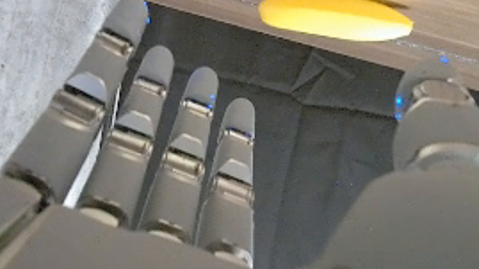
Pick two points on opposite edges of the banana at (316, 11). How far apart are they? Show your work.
True size ~ 13.8 cm
Edges: (261, 3), (412, 27)
Size in pixels = sqrt((412 - 261)**2 + (27 - 3)**2) = 153 px
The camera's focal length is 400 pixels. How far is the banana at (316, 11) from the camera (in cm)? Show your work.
Distance = focal length * true size / size in pixels = 400 * 13.8 / 153 = 36.1 cm
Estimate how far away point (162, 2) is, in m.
0.717
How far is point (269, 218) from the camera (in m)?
0.826
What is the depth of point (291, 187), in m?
0.810
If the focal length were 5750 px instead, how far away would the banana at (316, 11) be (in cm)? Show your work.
Distance = focal length * true size / size in pixels = 5750 * 13.8 / 153 = 518.6 cm
